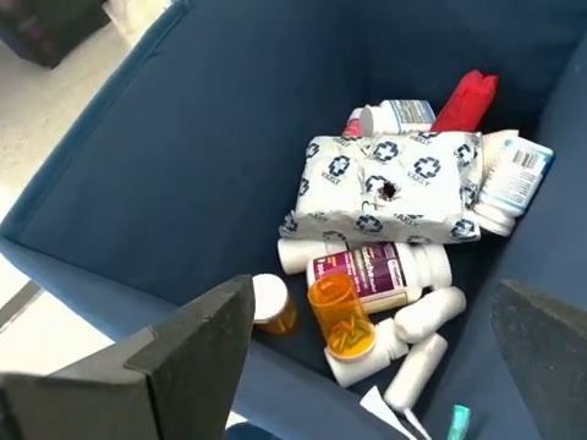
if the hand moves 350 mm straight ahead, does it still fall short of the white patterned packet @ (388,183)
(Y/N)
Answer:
N
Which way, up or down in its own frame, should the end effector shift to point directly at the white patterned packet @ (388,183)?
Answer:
You'd move down.
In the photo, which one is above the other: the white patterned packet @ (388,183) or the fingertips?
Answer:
In the photo, the white patterned packet @ (388,183) is above the fingertips.
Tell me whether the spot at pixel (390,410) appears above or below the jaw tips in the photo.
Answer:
In the photo, the spot at pixel (390,410) is below the jaw tips.
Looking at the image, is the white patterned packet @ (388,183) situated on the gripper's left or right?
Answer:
I'd say right.
